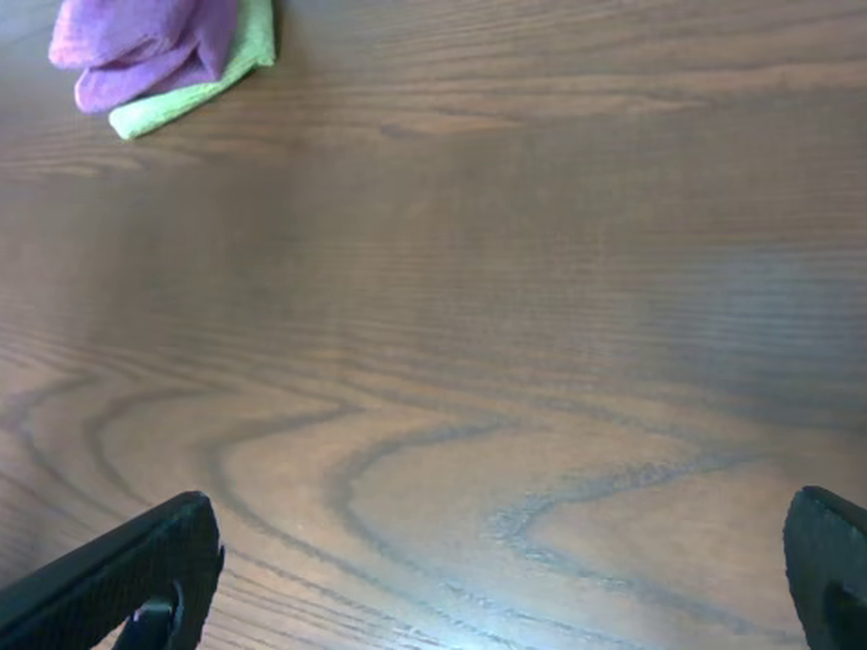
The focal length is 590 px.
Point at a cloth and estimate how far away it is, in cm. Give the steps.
Location: (149, 46)
Opposite edges: (49, 56), (226, 56)
Size in the image = 226 - 49 = 177 px
True size ~ 13.3 cm
Distance = focal length * true size / size in the image = 590 * 13.3 / 177 = 44.3 cm
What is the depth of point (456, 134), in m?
0.37
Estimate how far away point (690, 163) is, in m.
0.30
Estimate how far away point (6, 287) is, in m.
0.50
